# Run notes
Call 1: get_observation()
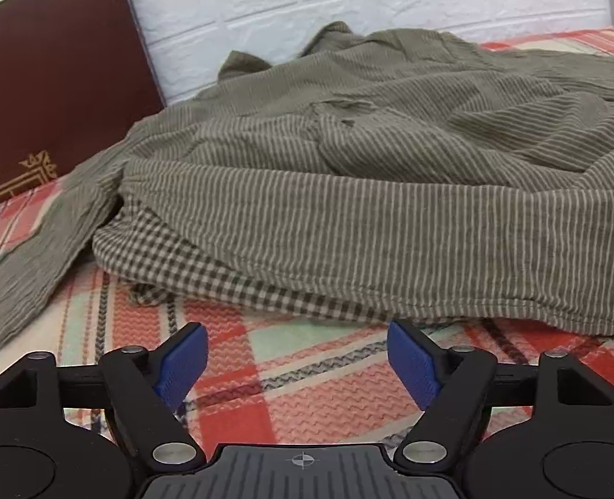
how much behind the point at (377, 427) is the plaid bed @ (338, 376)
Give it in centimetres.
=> 2.2 centimeters.
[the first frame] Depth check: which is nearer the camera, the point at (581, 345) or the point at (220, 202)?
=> The point at (581, 345).
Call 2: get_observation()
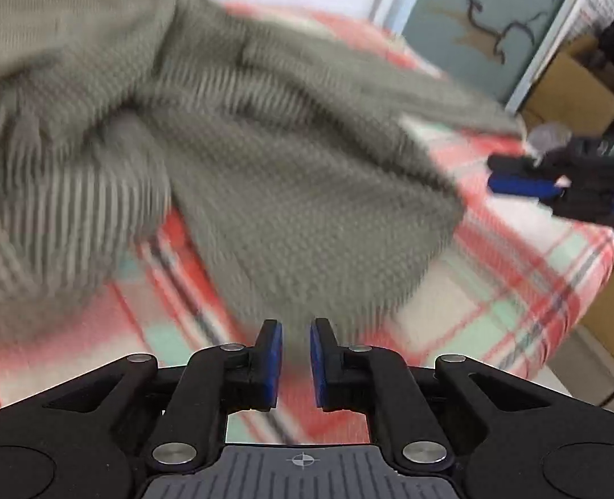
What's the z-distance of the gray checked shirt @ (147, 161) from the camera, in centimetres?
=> 24.8 centimeters.
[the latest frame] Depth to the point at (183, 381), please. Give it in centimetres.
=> 8.3 centimeters.
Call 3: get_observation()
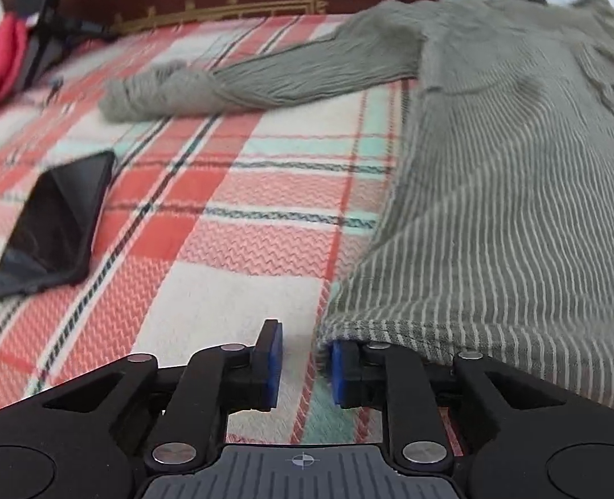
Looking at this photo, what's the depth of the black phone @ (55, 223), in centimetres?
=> 23.1 centimeters.
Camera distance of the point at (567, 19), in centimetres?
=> 39.2 centimeters.
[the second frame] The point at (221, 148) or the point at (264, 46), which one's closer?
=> The point at (221, 148).
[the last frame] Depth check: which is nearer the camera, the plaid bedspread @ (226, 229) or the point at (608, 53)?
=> The plaid bedspread @ (226, 229).
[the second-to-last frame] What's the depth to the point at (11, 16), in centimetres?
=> 32.0 centimeters.
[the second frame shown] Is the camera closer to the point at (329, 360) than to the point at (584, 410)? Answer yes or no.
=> No.
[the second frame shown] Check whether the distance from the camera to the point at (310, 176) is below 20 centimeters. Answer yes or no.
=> No.
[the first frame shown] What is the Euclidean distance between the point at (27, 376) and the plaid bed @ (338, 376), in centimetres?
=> 12.2 centimeters.
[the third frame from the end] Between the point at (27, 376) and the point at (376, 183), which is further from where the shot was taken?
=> The point at (376, 183).
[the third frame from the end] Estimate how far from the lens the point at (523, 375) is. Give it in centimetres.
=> 8.6 centimeters.
